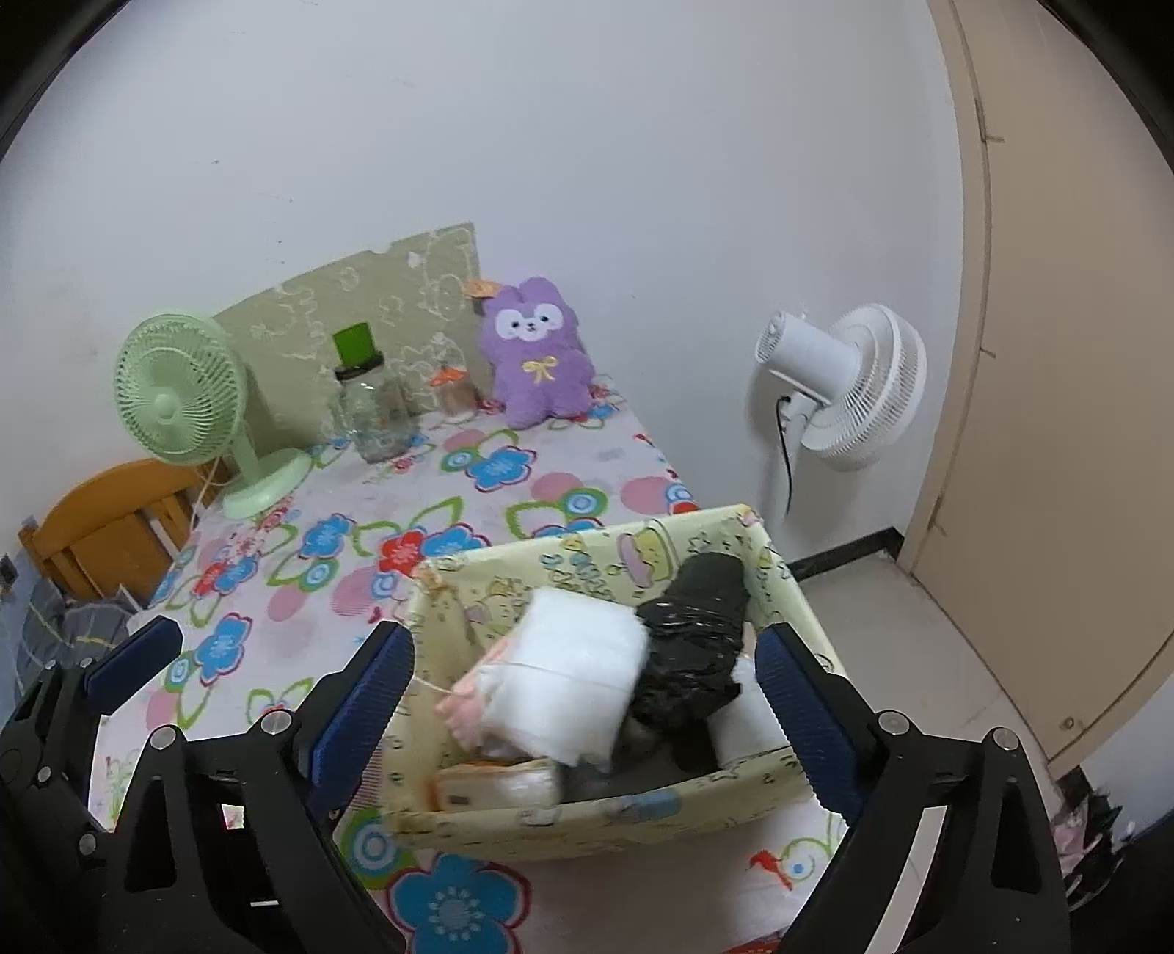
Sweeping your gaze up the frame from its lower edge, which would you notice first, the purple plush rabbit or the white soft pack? The white soft pack
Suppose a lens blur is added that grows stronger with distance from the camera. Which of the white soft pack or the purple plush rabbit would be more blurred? The purple plush rabbit
